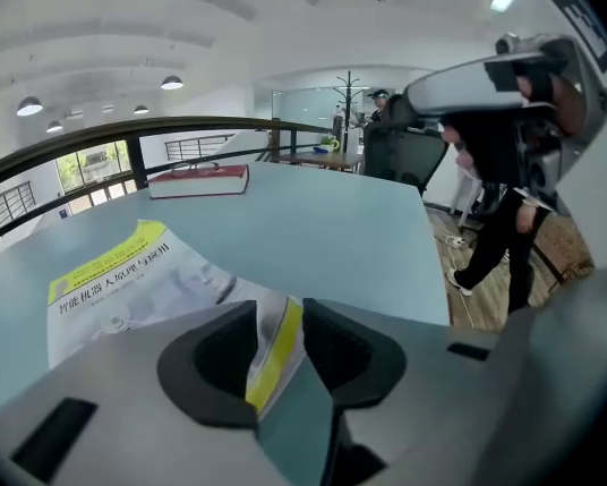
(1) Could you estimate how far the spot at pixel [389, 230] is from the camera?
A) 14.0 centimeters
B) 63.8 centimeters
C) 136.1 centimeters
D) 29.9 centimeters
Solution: D
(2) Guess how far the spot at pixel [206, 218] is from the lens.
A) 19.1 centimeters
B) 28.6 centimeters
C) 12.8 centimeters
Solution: B
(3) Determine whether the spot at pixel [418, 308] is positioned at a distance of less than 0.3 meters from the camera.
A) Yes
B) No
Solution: A
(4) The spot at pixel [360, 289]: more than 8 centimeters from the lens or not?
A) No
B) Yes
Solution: B
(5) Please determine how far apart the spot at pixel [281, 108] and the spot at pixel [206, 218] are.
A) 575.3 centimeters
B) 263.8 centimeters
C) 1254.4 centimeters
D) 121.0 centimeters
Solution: A
